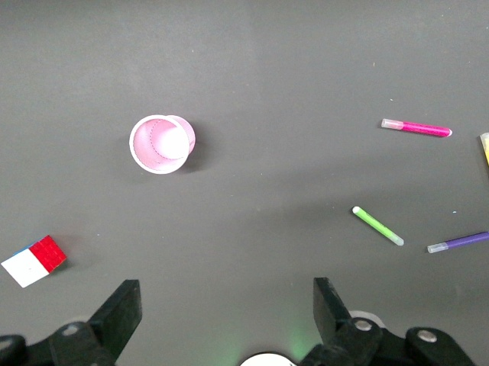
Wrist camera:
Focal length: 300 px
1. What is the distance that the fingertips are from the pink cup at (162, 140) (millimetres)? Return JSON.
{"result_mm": 425}
